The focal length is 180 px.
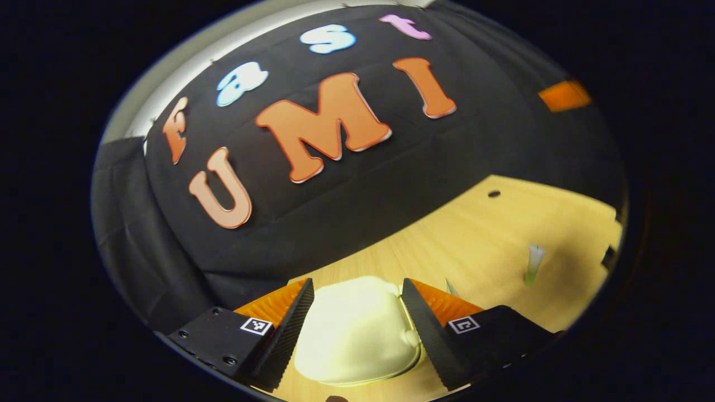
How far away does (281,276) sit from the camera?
0.712m

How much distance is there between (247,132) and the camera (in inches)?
20.06

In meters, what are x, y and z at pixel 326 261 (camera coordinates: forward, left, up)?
(0.705, 0.126, -0.270)

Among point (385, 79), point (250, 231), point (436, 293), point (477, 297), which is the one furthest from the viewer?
point (250, 231)

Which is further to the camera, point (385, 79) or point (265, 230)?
point (265, 230)

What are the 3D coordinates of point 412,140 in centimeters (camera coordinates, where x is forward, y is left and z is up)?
(56.1, -19.3, 25.0)

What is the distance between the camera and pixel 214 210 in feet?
1.981

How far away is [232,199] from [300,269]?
442 millimetres

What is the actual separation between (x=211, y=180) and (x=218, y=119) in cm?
29.6

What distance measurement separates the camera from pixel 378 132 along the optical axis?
0.543m

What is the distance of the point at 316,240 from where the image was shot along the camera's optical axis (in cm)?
66.7

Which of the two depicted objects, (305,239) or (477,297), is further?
(305,239)

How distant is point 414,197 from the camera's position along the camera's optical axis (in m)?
0.638

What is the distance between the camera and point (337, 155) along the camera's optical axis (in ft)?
1.840

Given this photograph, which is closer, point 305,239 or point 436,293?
point 436,293

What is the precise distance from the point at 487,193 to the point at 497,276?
14.39 inches

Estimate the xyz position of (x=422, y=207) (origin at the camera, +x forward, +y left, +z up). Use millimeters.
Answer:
(653, -251, -14)

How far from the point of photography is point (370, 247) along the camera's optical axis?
680mm

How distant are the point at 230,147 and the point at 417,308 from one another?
0.743 m

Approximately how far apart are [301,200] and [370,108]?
0.433m

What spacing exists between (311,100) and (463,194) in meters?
0.682

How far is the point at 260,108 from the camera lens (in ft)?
1.593

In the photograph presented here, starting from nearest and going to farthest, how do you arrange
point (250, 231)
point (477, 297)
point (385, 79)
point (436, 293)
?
point (436, 293)
point (477, 297)
point (385, 79)
point (250, 231)
